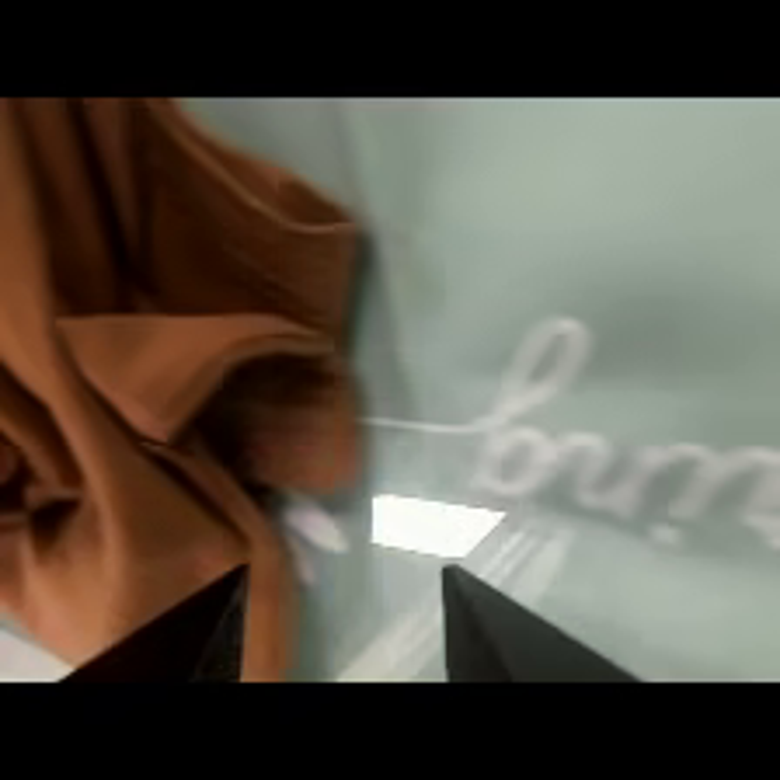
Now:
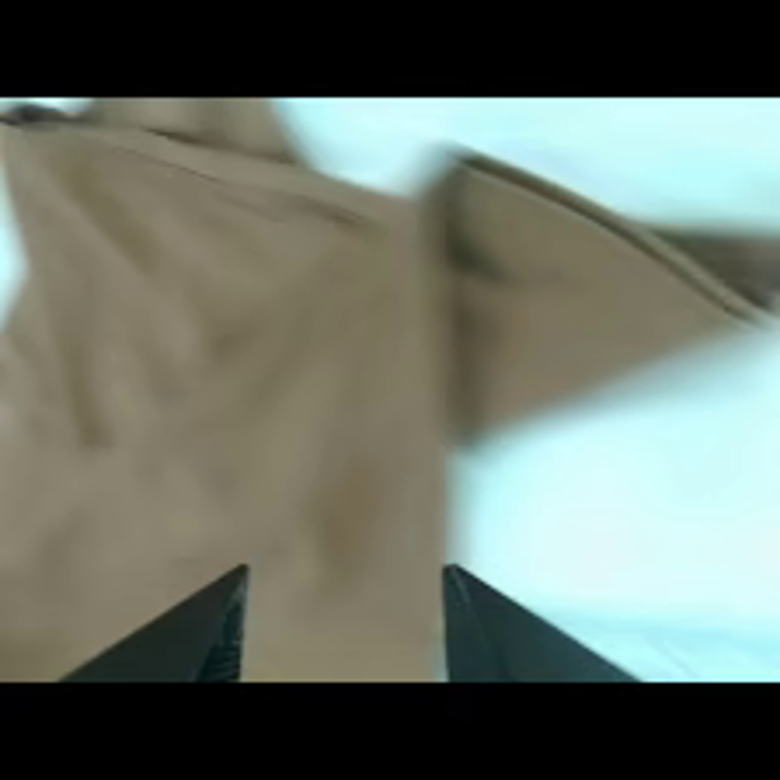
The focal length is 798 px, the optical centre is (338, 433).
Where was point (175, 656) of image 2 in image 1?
on the gripper
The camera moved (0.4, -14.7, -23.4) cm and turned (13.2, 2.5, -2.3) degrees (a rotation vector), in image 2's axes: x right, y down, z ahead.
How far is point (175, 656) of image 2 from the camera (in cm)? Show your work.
Match in image 1: it moves with the camera, so can't triangulate
Depth ~ 13.9 cm
